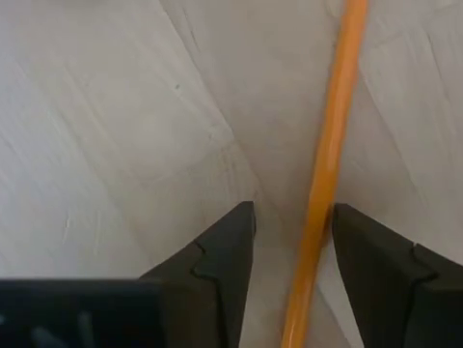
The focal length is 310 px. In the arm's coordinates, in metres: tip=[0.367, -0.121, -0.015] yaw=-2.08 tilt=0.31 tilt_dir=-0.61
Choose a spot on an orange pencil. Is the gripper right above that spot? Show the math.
Orange pencil: at (328, 184)
Spot straight below the gripper: (291, 226)
Error right in the image ≈ 0.011 m
Error up in the image ≈ 0.015 m
Image right, in the arm's axes = (cos(yaw), sin(yaw)) = (cos(-2.08), sin(-2.08)) = (-0.487, -0.873)
Image up, in the arm's axes = (-sin(yaw), cos(yaw)) = (0.873, -0.487)
Move = error right × image right + error up × image up = 0.011 × (-0.487, -0.873) + 0.015 × (0.873, -0.487) = (0.008, -0.017) m
Target = tip + move = (0.367, -0.121) + (0.008, -0.017) = (0.375, -0.138) m
Length of the move = √(0.008² + (-0.017)²) = 0.019 m
Lined up (within 0.02 m)? 0.019 < 0.02, so yes
